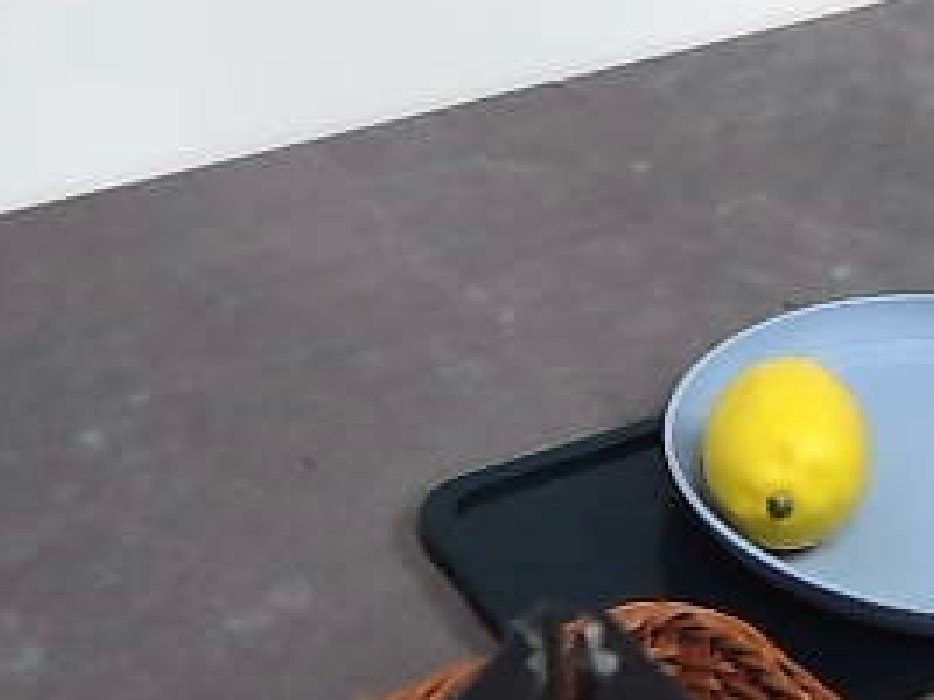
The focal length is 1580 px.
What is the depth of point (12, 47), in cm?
76.7
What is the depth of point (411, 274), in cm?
73.3
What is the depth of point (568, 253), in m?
0.748
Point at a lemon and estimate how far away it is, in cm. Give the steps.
Location: (788, 435)
Edge pixels: (701, 453), (865, 453)
Apparent size = 865 − 701 = 164 px
True size ≈ 5.5 cm
Depth = focal length × true size / apparent size = 1580 × 5.5 / 164 = 53.0 cm
